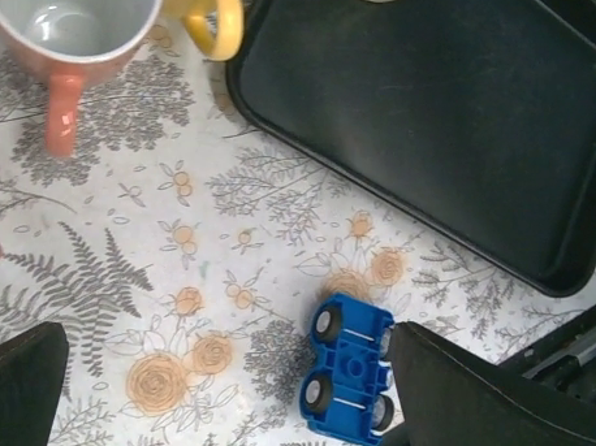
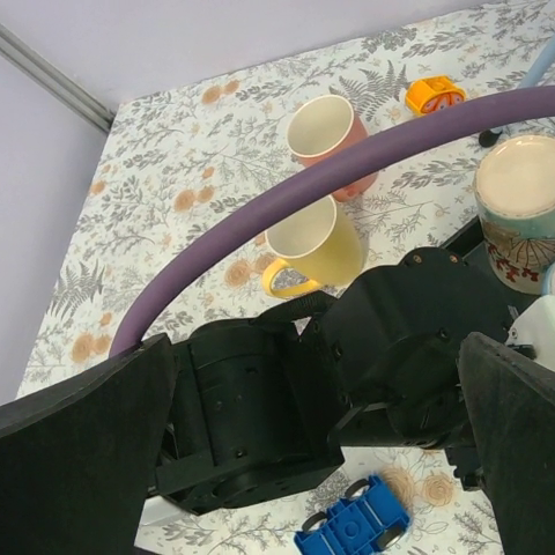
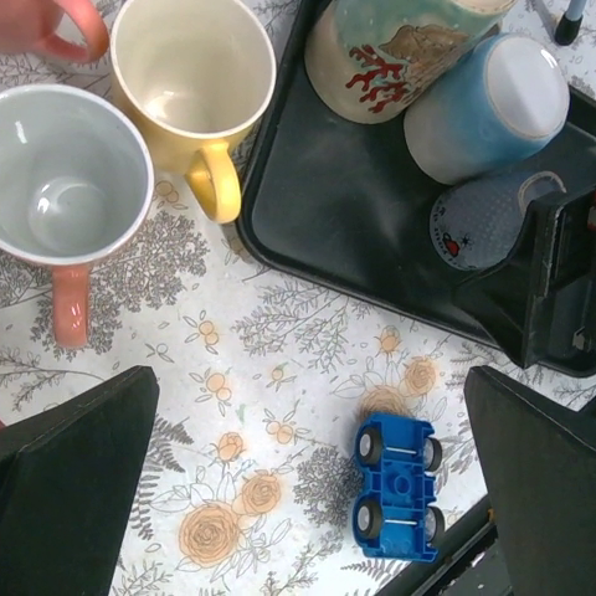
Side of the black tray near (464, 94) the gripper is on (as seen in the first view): left
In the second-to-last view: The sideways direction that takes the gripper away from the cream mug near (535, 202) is left.
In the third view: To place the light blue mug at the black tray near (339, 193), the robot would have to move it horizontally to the left in the image.
